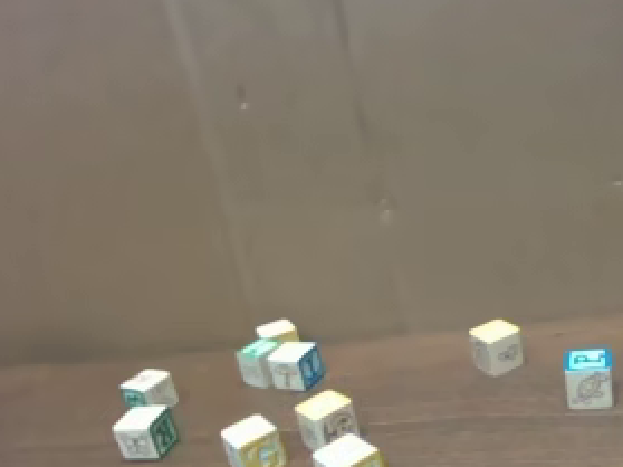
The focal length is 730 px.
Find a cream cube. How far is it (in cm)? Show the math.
Location: (253, 436)
Edge pixels: (228, 460), (278, 435)
Apparent size = sqrt((278 - 228)^2 + (460 - 435)^2) = 56 px
Actual size: about 3.6 cm
Depth = focal length * actual size / apparent size = 730 * 3.6 / 56 = 46.9 cm
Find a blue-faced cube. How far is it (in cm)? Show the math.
Location: (586, 363)
Edge pixels: (589, 349), (589, 407)
Apparent size = 407 - 349 = 58 px
Actual size: about 3.9 cm
Depth = focal length * actual size / apparent size = 730 * 3.9 / 58 = 49.1 cm
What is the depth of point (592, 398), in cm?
48.5
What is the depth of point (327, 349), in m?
0.657
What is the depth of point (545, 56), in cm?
54.0
